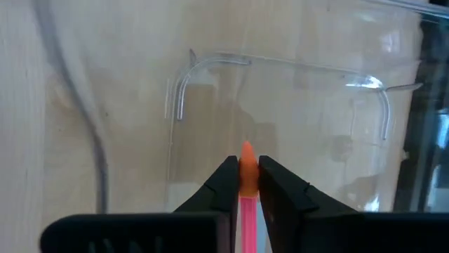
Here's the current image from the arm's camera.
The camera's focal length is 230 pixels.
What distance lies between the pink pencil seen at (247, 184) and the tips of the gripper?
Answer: ~0.016 m
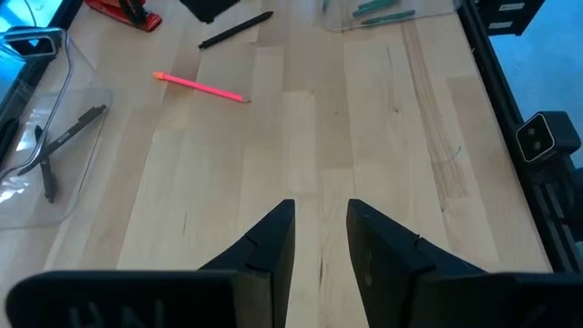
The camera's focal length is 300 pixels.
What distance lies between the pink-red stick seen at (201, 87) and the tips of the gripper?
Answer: ~0.407 m
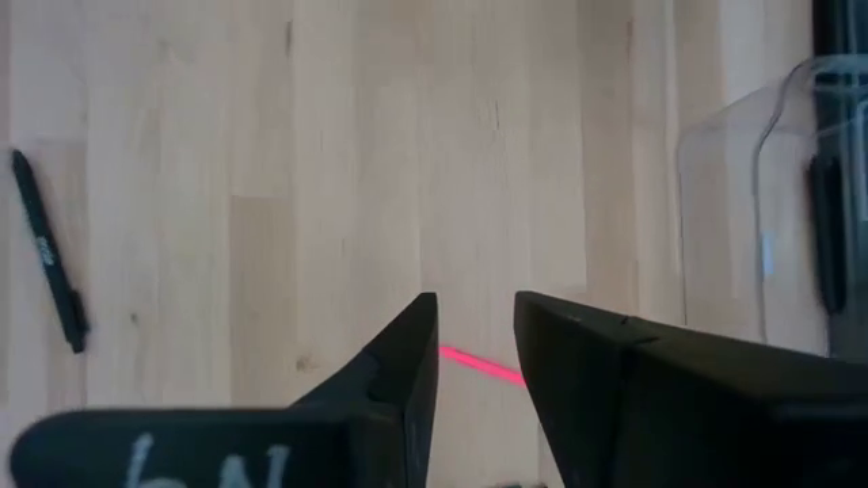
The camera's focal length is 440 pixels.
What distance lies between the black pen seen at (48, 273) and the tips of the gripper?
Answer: ~0.331 m
